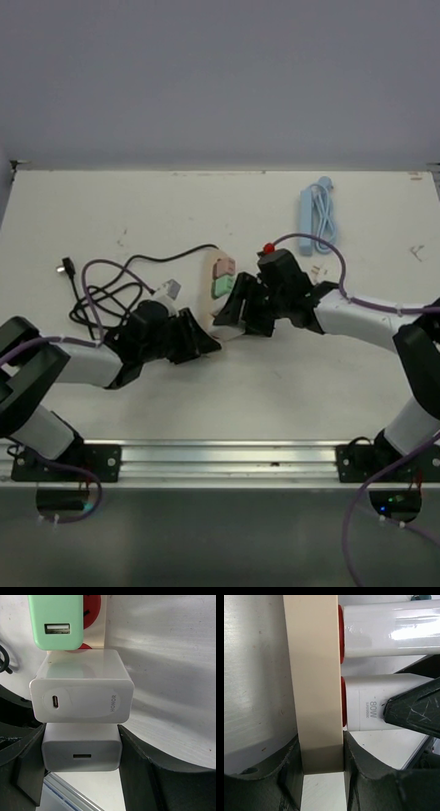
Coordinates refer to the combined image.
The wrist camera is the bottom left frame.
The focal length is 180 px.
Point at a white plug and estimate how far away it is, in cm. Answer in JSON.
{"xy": [81, 752], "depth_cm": 11.7}
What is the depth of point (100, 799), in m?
0.29
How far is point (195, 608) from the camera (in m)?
0.11
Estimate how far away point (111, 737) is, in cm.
11.5
